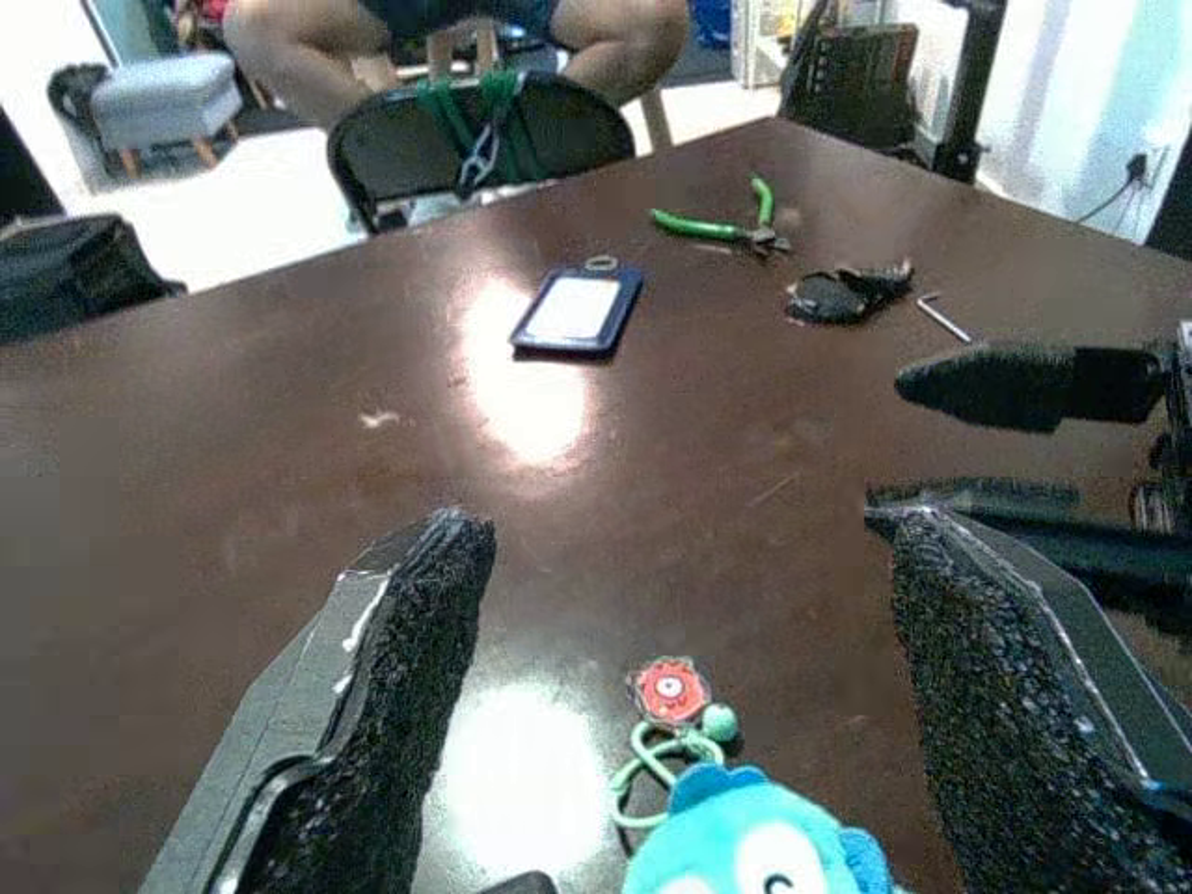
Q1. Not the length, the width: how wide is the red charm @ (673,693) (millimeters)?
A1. 26 millimeters

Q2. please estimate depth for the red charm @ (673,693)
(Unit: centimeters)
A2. 28 centimeters

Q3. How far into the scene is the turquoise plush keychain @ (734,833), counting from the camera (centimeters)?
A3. 21 centimeters

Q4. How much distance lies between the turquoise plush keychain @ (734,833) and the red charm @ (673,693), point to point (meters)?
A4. 0.07 meters

